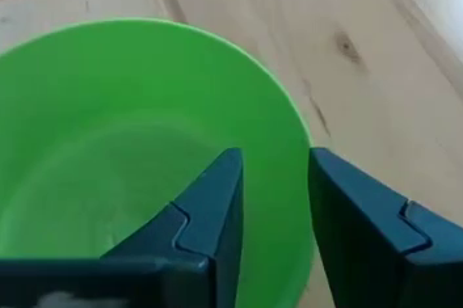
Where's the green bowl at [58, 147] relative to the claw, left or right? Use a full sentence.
To bring the tool in line with the green bowl, nudge it left.
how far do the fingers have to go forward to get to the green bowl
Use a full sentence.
Measured along the approach axis, the fingertips are short of the green bowl by 3.9 centimetres.
